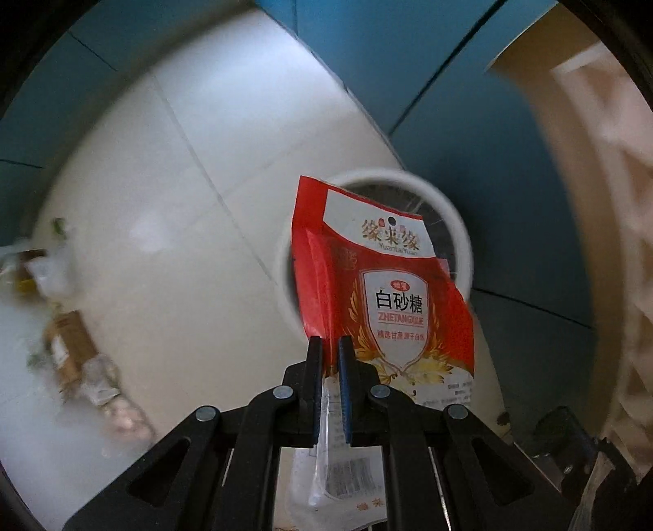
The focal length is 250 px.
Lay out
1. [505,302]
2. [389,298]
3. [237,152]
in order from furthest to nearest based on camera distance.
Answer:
[237,152] > [505,302] > [389,298]

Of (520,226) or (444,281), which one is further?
(520,226)

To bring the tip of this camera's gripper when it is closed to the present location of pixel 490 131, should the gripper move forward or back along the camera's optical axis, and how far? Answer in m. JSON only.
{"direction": "forward", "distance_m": 0.048}

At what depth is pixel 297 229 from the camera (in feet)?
0.480

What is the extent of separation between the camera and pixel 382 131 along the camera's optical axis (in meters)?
0.401

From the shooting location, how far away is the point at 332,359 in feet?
0.382

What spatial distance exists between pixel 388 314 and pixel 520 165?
205mm

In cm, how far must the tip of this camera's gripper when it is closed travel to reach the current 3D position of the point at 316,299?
2.3

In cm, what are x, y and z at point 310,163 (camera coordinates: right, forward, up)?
(-3.4, 51.2, 24.6)

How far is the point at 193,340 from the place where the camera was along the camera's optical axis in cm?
54.4

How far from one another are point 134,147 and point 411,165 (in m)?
0.721

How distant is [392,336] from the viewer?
131mm

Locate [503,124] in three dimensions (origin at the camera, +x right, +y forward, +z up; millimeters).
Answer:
(168, 156, 142)

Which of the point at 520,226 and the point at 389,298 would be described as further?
the point at 520,226

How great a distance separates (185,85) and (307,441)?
2.663 ft

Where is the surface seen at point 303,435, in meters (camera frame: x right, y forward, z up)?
(-0.007, 0.062, -0.047)

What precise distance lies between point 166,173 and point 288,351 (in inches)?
21.33

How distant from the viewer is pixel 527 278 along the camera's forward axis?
0.826ft

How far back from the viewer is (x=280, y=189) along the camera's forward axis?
20.28 inches

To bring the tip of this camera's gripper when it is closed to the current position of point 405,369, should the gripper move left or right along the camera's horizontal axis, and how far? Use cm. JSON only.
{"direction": "right", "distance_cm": 4.6}

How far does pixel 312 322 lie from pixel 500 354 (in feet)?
1.744

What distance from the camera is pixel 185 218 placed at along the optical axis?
0.510 meters

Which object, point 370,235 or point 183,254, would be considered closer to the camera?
point 370,235

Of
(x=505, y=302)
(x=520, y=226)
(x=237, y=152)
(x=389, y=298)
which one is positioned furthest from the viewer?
(x=237, y=152)

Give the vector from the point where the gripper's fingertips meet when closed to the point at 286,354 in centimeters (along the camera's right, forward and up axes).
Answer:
(-9.2, 42.7, -15.2)

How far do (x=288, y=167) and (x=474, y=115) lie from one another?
1.343 ft

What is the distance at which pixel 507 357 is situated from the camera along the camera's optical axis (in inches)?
16.16
